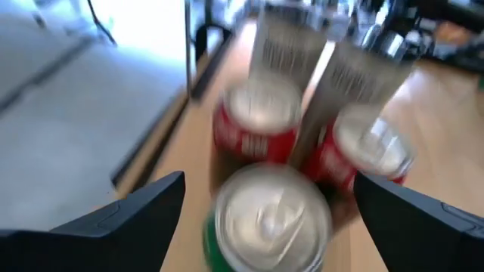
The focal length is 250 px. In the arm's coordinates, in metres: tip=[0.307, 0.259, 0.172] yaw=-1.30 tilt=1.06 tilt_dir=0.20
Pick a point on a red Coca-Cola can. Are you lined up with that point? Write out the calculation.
Red Coca-Cola can: at (361, 144)
Spot straight below the gripper: (261, 195)
Error right in the picture ~ 0.066 m
Error up in the picture ~ 0.040 m
Picture right, in the arm's axes = (cos(yaw), sin(yaw)) = (cos(-1.30), sin(-1.30)) = (0.267, -0.964)
Picture up, in the arm's axes = (-sin(yaw), cos(yaw)) = (0.964, 0.267)
Move = error right * picture right + error up * picture up = 0.066 * (0.267, -0.964) + 0.040 * (0.964, 0.267) = (0.056, -0.053) m
Target = tip + move = (0.307, 0.259) + (0.056, -0.053) = (0.363, 0.206) m
Length of the move = sqrt(0.056**2 + (-0.053)**2) = 0.077 m
Lined up (within 0.02 m)? 0.077 >= 0.02, so no
